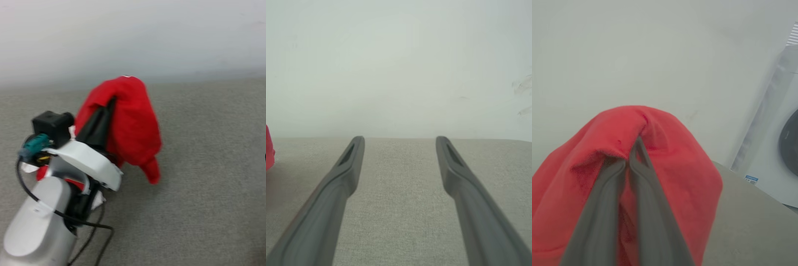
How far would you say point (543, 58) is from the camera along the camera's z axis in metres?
0.383

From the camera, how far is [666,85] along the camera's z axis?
0.647m

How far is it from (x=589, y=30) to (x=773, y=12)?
2.443 feet

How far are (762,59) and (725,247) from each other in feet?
2.576

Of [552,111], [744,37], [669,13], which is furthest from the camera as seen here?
[744,37]

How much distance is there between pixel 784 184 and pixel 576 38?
1.106 metres

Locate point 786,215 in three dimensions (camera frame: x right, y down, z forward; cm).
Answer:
(31.9, 21.8, 53.0)

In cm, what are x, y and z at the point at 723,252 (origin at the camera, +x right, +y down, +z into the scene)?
(10.3, 21.4, 34.4)

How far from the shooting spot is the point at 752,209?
0.506 m

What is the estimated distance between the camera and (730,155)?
111.1cm

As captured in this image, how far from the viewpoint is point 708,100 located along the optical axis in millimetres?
820

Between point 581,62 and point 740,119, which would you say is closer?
point 581,62

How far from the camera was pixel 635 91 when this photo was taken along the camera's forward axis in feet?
1.901

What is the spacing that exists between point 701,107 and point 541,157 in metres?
0.636

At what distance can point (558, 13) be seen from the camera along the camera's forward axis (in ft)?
1.210

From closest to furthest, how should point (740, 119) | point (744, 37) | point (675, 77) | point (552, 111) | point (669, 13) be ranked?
point (552, 111) → point (669, 13) → point (675, 77) → point (744, 37) → point (740, 119)

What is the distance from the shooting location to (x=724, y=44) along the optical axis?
742 mm

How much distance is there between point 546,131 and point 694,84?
55.6 cm

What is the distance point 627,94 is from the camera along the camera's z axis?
0.565 metres

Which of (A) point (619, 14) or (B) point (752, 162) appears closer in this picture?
(A) point (619, 14)

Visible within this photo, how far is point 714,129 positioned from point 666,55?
473mm

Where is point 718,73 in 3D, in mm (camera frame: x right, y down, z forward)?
(218, -246, 790)

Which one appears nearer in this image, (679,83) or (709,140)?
(679,83)
